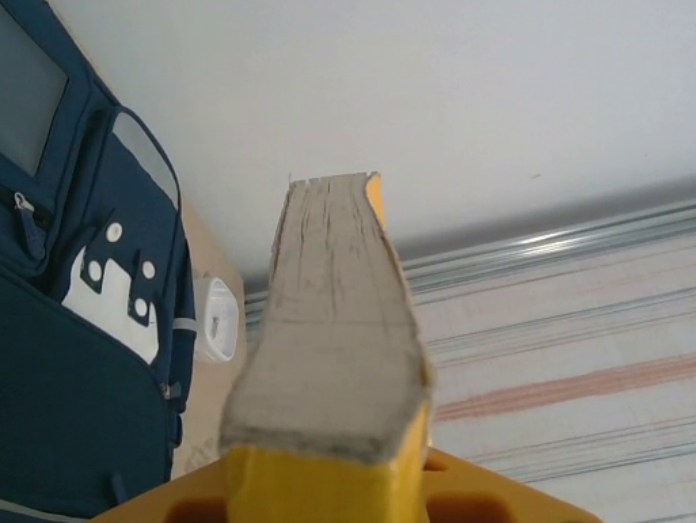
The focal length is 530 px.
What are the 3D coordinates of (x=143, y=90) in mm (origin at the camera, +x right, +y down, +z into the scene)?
(-234, -195, 601)

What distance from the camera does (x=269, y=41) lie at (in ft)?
1.890

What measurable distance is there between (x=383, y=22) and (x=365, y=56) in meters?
0.044

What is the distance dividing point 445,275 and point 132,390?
2.080 ft

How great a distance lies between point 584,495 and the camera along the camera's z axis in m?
0.762

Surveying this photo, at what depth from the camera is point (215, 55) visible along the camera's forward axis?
0.579 meters

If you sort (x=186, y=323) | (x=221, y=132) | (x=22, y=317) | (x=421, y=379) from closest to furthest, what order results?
(x=421, y=379), (x=22, y=317), (x=186, y=323), (x=221, y=132)

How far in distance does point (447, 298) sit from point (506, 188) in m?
0.201

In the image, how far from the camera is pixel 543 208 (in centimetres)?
92.0

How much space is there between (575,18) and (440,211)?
34.9cm

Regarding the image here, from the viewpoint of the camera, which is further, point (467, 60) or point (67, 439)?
point (467, 60)

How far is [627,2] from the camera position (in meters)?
0.603

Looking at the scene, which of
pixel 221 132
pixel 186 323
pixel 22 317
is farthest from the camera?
pixel 221 132

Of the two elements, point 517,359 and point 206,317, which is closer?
point 206,317

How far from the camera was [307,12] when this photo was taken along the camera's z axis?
55.6 centimetres

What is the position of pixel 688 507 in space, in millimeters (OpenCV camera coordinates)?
(474, 341, 740)

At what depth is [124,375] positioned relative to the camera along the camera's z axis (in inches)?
14.01

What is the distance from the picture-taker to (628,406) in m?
0.794

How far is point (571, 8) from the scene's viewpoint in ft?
1.964

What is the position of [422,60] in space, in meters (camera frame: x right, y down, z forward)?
(0.087, -0.234, 0.628)

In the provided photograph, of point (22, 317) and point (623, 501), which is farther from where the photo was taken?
point (623, 501)

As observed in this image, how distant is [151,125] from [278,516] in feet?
2.190

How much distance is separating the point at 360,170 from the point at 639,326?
19.58 inches
